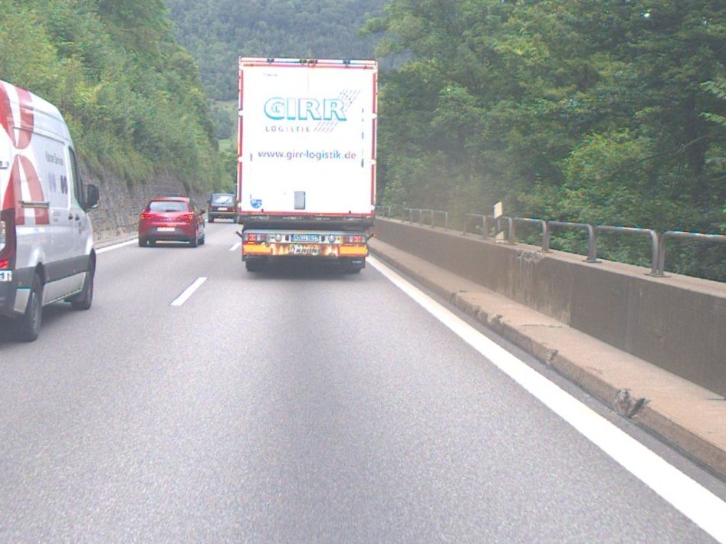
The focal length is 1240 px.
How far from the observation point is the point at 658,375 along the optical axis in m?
10.1

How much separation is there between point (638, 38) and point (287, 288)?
12.0m

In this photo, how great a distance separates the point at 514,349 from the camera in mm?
13039

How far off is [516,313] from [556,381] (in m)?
4.81

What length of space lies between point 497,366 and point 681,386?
2380 millimetres

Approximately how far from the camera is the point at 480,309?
16.6 m

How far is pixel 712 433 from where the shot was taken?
24.9 feet

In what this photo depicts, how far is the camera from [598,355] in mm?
11352

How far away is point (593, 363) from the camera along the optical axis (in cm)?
1074

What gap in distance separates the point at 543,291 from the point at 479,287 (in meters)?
3.60

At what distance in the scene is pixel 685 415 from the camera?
8421 millimetres

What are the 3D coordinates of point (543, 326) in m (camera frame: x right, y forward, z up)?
(1.97, 13.71, -0.57)

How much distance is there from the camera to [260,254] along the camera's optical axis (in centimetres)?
2227

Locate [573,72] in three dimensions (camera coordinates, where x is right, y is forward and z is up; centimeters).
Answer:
(739, 4364, 671)

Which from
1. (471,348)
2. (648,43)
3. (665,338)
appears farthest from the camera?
(648,43)

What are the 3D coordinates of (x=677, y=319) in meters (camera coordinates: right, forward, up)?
(2.57, 10.27, -0.36)

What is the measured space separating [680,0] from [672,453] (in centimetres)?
1766

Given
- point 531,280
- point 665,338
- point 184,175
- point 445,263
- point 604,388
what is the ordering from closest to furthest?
point 604,388 → point 665,338 → point 531,280 → point 445,263 → point 184,175

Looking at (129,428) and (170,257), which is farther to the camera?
(170,257)

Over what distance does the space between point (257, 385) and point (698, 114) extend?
17.6 meters

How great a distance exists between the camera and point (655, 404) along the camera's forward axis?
8.70 metres

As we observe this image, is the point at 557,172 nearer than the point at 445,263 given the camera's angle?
No

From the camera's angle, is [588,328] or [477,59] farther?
[477,59]
